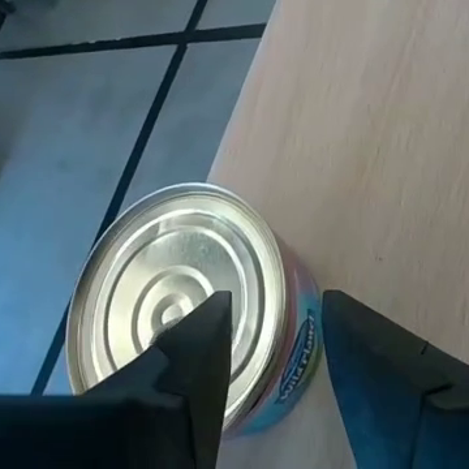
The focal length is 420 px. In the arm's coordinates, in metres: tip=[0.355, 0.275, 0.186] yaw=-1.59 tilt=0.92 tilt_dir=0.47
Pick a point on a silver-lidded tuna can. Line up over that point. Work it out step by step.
Silver-lidded tuna can: at (190, 245)
Where the gripper would land: (291, 315)
Offset right in the picture ~ -0.031 m
Offset up in the picture ~ 0.025 m
Picture right, in the arm's axes = (cos(yaw), sin(yaw)) = (cos(-1.59), sin(-1.59)) = (-0.019, -1.000)
Picture up, in the arm's axes = (-sin(yaw), cos(yaw)) = (1.000, -0.019)
Move = offset right * picture right + offset up * picture up = -0.031 * (-0.019, -1.000) + 0.025 * (1.000, -0.019) = (0.026, 0.031) m
Goal = tip + move = (0.355, 0.275) + (0.026, 0.031) = (0.381, 0.306) m
Distance to move = sqrt(0.026**2 + 0.031**2) = 0.040 m
Lined up before moving (within 0.02 m)? 0.040 >= 0.02, so no
